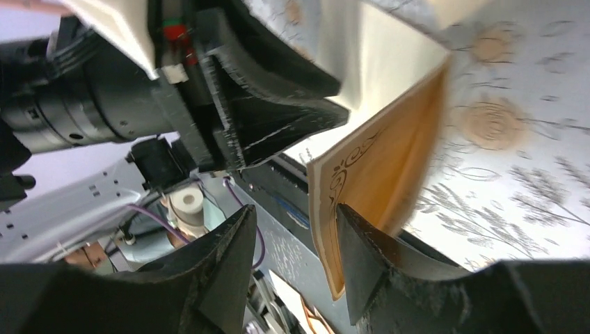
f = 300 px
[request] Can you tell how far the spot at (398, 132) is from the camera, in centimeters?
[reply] 15.0 centimeters.
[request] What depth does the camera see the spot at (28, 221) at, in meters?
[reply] It's 0.358 meters away.
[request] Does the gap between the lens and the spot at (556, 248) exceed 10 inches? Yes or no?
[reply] No.
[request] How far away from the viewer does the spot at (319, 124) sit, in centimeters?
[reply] The camera is 19.9 centimeters from the spot at (319, 124).
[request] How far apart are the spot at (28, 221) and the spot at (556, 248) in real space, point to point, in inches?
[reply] Close to 19.7 inches.
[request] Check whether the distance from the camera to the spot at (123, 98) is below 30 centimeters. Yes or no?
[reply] Yes.
